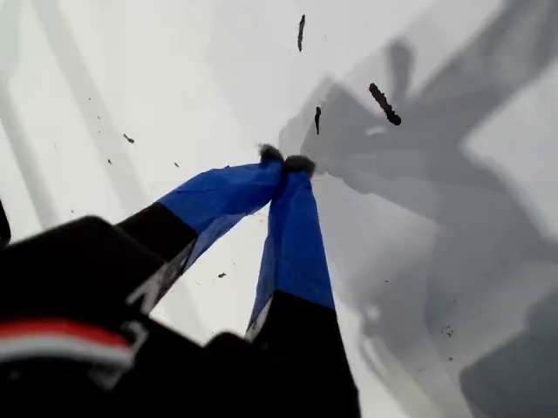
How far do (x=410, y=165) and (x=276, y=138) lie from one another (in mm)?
49

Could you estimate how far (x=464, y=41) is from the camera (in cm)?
9.8

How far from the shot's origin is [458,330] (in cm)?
12.6

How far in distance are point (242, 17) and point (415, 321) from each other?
11.2 cm

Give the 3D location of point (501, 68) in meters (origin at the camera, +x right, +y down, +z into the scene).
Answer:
(0.049, -0.031, 0.093)

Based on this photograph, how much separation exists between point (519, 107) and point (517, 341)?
0.204 ft

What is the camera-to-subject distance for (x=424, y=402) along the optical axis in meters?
0.144

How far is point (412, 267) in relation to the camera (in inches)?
5.04

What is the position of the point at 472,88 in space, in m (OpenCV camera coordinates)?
(0.045, -0.028, 0.099)

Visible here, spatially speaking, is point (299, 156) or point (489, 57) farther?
point (299, 156)

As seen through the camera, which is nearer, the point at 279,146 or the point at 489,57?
the point at 489,57

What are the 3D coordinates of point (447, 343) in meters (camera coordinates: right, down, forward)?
(0.052, 0.041, 0.130)

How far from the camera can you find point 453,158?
10.8cm

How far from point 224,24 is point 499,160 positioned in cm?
9.9

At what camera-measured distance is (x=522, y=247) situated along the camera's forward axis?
0.105 meters

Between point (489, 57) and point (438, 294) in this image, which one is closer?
point (489, 57)

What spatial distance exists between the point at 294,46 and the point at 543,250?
0.286 ft

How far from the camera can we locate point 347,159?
130 mm

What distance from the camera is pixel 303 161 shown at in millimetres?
142

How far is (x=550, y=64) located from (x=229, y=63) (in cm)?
9.9

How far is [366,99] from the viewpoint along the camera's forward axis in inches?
4.68
